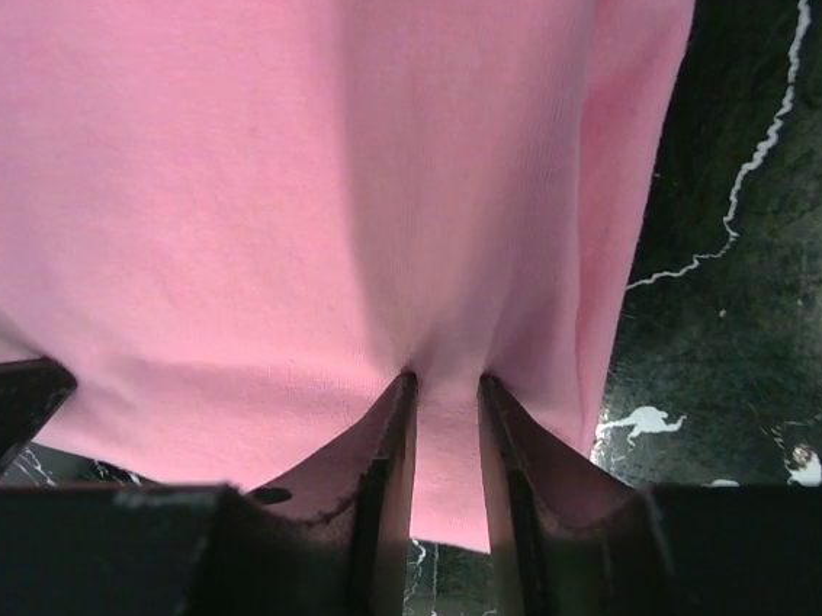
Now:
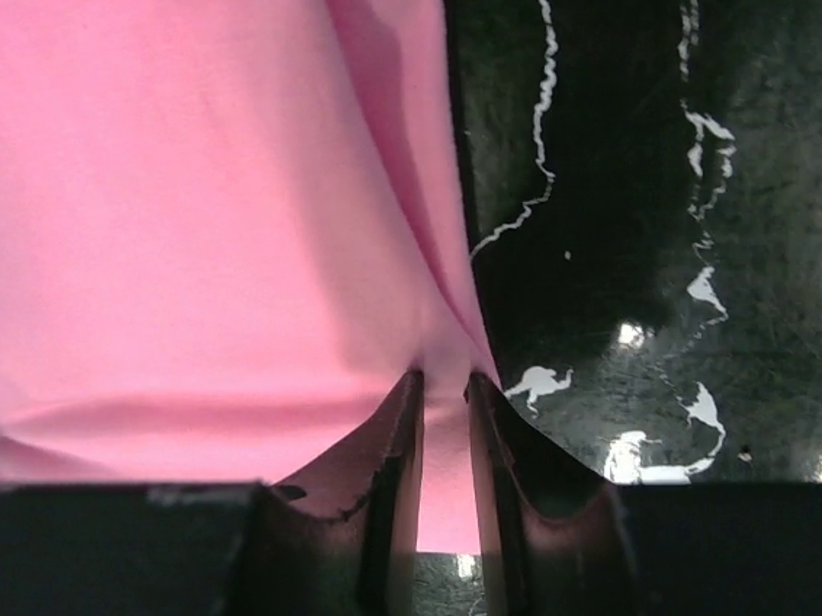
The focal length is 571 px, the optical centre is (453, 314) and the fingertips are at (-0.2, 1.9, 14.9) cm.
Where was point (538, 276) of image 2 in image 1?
[681, 325]
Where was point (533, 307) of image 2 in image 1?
[666, 352]
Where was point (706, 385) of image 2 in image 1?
[820, 456]
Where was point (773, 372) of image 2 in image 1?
out of view
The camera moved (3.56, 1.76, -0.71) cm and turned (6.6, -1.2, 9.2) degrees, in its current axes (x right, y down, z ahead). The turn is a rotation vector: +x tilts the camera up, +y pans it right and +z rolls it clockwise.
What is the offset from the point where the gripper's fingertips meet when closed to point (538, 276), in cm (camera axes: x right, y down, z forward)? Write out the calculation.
In image 1: (681, 325)
Lens distortion: small
Corrected for the turn = (681, 325) rotated by (-6.6, 1.2, -9.2) degrees = (700, 353)
Parallax in x = 700 − 538 = 162 px
Pixels from centre = 700 − 453 = 247 px
Depth = (focal length × move right − pixels from centre × move ahead) / parallax = (571 × 3.56 − 247 × (-0.71)) / 162 = (2032.76 − (-175.37)) / 162 = 2208.13 / 162 = 13.6 cm
Right of the camera = (x − centre x) × depth / focal length = (538 − 453) × 13.6 / 571 = 2.0 cm
Down from the camera = (y − centre y) × depth / focal length = (276 − 314) × 13.6 / 571 = -0.9 cm
From the fingertips = (right, down, depth) − fingertips = (2.0, -0.9, 13.6) − (-0.2, 1.9, 14.9) = (2.2, -2.8, -1.3) cm
If I closed now, would that point be between the fingertips? no
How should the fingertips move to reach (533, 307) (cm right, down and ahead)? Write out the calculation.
In image 1: (666, 352)
Lens distortion: small
Corrected for the turn = (666, 352) rotated by (-6.6, 1.2, -9.2) degrees = (691, 383)
Parallax in x = 691 − 533 = 158 px
Pixels from centre = 691 − 453 = 238 px
Depth = (focal length × move right − pixels from centre × move ahead) / parallax = (571 × 3.56 − 238 × (-0.71)) / 158 = (2032.76 − (-168.98)) / 158 = 2201.74 / 158 = 13.9 cm
Right of the camera = (x − centre x) × depth / focal length = (533 − 453) × 13.9 / 571 = 1.9 cm
Down from the camera = (y − centre y) × depth / focal length = (307 − 314) × 13.9 / 571 = -0.2 cm
From the fingertips = (right, down, depth) − fingertips = (1.9, -0.2, 13.9) − (-0.2, 1.9, 14.9) = (2.1, -2.1, -1.0) cm
If I closed now, would that point be between the fingertips? no
